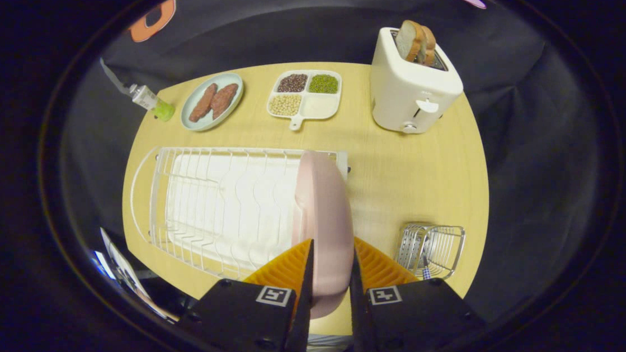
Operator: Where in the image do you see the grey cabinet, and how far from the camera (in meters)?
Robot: no grey cabinet visible
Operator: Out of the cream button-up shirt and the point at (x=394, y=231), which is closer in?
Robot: not in this picture
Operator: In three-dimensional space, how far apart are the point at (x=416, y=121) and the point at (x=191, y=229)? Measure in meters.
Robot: 0.548
